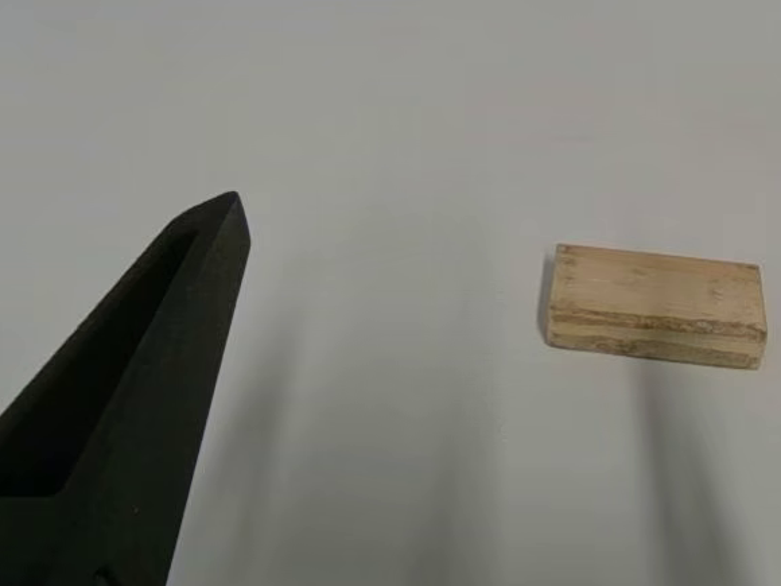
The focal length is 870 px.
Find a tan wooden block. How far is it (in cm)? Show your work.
Location: (642, 305)
Edge pixels: (550, 295), (766, 318)
Size in the image = sqrt((766 - 550)^2 + (318 - 295)^2) = 217 px
True size ≈ 6.0 cm
Distance from the camera = focal length * true size / size in the image = 870 * 6.0 / 217 = 24.1 cm
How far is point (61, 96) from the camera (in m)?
0.337
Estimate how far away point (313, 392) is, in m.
0.233
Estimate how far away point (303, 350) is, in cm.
24.3
